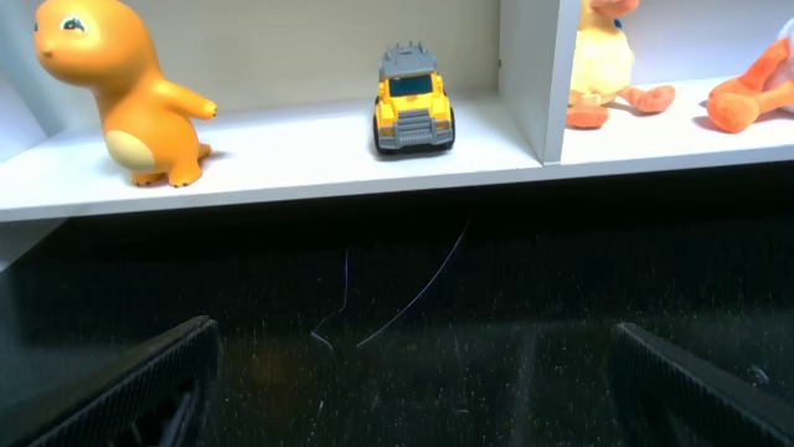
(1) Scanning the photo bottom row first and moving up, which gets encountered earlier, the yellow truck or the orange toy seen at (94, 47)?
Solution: the yellow truck
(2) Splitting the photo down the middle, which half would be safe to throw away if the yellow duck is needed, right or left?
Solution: left
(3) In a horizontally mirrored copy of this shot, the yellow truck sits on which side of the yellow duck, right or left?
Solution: right
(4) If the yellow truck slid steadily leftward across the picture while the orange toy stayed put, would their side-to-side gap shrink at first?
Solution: yes
